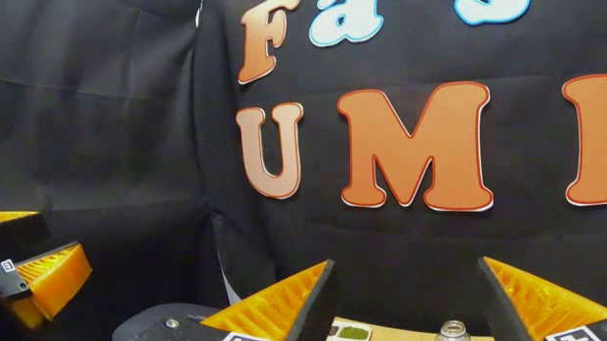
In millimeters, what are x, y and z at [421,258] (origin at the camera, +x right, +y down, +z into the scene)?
(249, 234, 655)

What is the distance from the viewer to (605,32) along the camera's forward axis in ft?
1.160

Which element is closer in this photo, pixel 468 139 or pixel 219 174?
pixel 468 139

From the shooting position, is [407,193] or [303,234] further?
[303,234]

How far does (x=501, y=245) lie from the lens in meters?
0.545

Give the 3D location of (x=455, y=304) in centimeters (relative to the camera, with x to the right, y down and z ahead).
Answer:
(31.7, 36.7, 61.4)

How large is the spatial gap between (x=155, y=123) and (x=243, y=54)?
39.1 cm

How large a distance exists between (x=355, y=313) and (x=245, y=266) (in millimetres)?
363

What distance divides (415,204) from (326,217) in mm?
236

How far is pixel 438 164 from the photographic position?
60.5 cm

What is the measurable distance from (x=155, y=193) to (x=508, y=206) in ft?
3.258

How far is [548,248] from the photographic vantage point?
482 millimetres

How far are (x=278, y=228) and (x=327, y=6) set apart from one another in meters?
0.701

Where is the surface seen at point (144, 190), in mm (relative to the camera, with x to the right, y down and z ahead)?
(-533, 93, 951)

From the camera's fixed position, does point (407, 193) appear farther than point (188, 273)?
No

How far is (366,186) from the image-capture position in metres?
0.708

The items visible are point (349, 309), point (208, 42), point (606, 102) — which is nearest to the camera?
point (606, 102)

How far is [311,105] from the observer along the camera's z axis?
780 mm

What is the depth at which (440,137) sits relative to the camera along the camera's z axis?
1.951 feet

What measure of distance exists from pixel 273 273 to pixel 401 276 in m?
0.407

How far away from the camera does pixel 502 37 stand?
0.494 metres

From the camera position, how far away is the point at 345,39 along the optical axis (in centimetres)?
70.2

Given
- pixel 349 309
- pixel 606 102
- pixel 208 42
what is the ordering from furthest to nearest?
pixel 208 42 → pixel 349 309 → pixel 606 102
